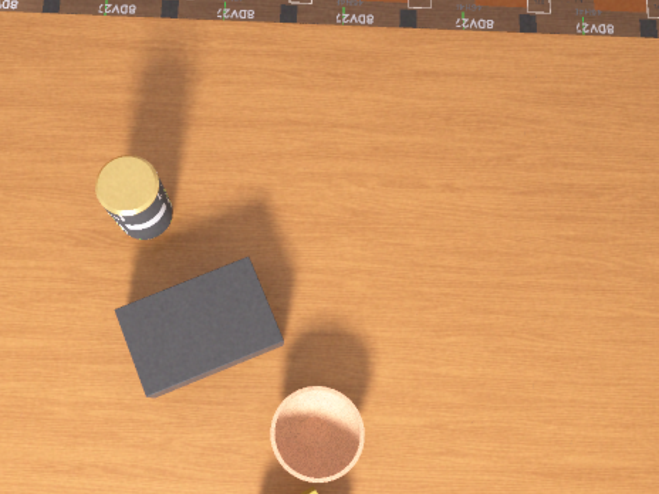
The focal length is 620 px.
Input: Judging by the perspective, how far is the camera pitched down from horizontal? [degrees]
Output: around 74 deg
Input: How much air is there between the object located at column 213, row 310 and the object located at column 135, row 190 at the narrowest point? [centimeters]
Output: around 8.2cm
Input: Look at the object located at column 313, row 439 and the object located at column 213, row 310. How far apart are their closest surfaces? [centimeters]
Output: around 5.9cm
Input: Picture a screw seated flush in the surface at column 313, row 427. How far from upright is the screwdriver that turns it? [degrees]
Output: around 0 deg
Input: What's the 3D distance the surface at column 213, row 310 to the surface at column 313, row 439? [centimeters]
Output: around 20.1cm
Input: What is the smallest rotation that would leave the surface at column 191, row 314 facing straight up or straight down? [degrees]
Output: around 0 deg
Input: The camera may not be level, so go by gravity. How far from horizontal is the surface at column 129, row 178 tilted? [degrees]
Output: around 0 deg
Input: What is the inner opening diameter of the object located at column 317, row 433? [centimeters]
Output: around 9.9cm
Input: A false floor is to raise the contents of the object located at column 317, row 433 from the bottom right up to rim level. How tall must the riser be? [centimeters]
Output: around 4.8cm
